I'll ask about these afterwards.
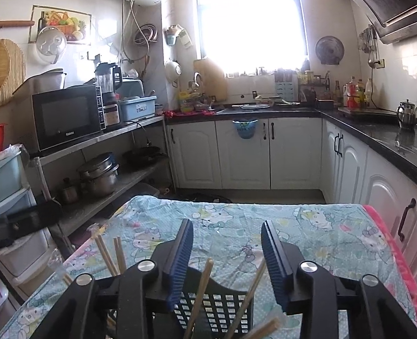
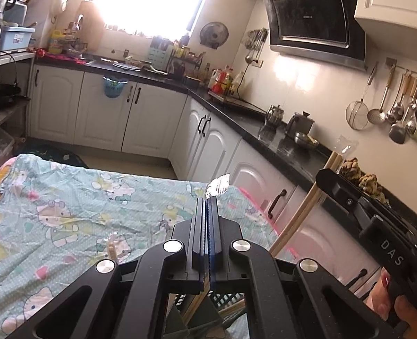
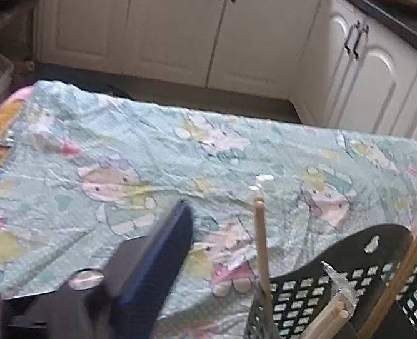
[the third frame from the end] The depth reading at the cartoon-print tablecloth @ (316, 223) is 0.46 meters.
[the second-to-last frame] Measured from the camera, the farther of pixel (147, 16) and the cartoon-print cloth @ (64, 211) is pixel (147, 16).
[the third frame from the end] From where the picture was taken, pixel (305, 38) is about 1.68 meters away.
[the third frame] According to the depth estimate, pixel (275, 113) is 1.74 meters from the camera.
